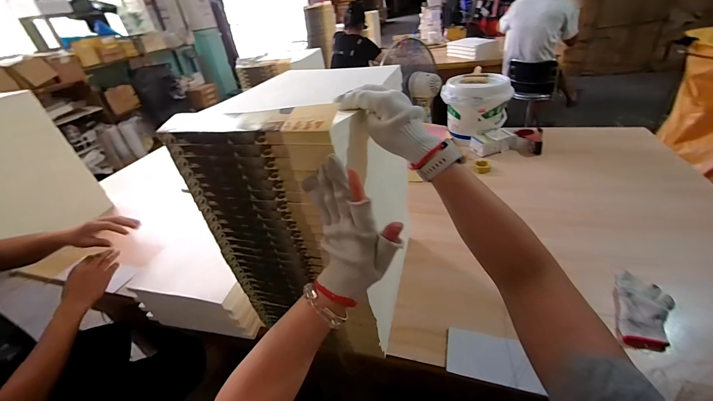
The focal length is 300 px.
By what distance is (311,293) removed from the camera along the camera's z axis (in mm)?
354

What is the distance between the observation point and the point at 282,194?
403 millimetres

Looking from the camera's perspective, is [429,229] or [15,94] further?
[15,94]

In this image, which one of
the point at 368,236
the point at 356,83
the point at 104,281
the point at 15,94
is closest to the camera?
the point at 368,236

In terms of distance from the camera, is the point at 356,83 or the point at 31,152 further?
the point at 31,152

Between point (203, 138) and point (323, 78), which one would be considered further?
point (323, 78)

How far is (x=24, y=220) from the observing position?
3.126 ft

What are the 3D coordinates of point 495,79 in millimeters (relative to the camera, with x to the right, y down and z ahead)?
(565, -495, 1219)

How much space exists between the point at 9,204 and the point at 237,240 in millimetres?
978

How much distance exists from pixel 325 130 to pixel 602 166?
1106 millimetres

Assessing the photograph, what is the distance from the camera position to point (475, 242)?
0.388 m

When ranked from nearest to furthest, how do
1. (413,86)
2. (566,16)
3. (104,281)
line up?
(104,281)
(413,86)
(566,16)

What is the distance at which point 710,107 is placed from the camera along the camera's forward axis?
1476 millimetres

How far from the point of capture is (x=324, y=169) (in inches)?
13.22

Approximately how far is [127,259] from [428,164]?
4.420 feet

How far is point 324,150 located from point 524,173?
3.721ft

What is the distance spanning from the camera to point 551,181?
1162mm

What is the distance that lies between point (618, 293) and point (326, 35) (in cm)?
255.9

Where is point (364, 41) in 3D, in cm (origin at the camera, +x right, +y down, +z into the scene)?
(5.9, -119.4, 224.0)

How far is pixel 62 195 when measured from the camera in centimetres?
104.9

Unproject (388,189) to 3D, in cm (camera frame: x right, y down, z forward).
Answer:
(10.2, -3.7, 97.1)

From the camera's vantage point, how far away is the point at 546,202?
115.5 cm

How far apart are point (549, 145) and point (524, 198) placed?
0.223 m
